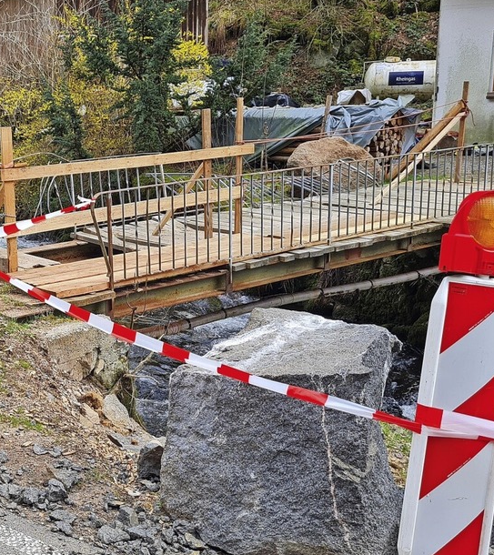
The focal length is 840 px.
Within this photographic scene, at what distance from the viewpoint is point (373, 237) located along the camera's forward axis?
1065 cm

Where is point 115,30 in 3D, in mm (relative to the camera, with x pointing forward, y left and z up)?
(13732, 2147, 4020)

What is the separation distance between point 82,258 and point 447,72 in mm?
11775

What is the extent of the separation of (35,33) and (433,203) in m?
9.79

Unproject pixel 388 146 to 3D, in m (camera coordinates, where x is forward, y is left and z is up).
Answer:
(18.20, -3.07, 2.85)

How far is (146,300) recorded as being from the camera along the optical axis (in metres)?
8.55

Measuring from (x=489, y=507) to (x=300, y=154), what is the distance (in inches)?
502

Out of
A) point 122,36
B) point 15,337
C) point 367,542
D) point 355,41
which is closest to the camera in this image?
point 367,542

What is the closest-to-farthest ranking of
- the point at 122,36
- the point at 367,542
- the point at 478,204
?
the point at 478,204 → the point at 367,542 → the point at 122,36

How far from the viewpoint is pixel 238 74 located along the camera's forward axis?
14699 millimetres

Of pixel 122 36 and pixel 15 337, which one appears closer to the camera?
pixel 15 337

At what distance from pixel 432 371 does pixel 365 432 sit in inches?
51.0

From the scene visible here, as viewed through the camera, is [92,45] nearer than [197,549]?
No

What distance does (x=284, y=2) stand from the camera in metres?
28.3

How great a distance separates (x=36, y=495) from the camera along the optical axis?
4.24m

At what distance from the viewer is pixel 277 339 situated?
4.82 meters

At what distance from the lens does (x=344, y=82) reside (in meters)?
25.4

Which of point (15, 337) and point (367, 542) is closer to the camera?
point (367, 542)

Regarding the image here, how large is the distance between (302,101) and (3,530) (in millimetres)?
22487

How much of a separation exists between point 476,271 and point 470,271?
0.06 feet

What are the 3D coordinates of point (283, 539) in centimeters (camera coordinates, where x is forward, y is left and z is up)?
(404, -18, -127)

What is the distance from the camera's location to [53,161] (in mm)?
14709

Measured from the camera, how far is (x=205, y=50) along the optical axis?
15679mm
